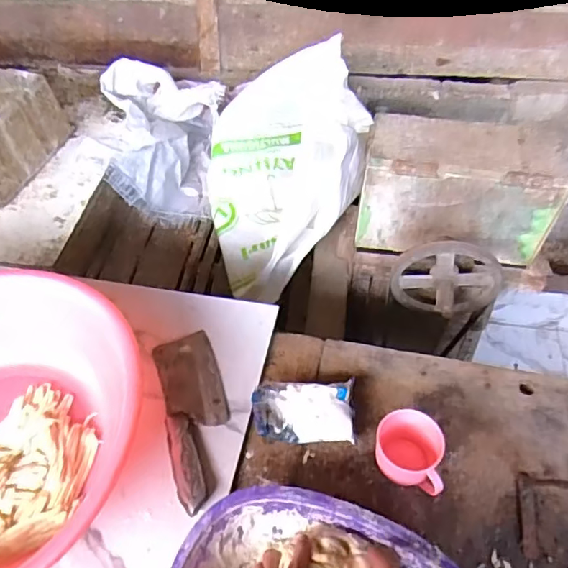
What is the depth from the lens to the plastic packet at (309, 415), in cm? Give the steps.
Edge pixels: (252, 413), (353, 411)
Real span across the view ≈ 13.0 cm
Apparent span = sqrt((353 - 252)^2 + (413 - 411)^2) = 101 px
Focal length ≈ 540 px
Distance = focal length * real span / apparent span = 540 * 13.0 / 101 = 69.5 cm
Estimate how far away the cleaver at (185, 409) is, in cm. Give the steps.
Edge pixels: (166, 342), (196, 512)
Real span across the view ≈ 22.3 cm
Apparent span = sqrt((196 - 166)^2 + (512 - 342)^2) = 173 px
Distance = focal length * real span / apparent span = 540 * 22.3 / 173 = 69.6 cm
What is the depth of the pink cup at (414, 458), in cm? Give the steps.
Edge pixels: (409, 408), (409, 486)
Real span across the view ≈ 9.2 cm
Apparent span = 486 - 408 = 78 px
Distance = focal length * real span / apparent span = 540 * 9.2 / 78 = 63.7 cm
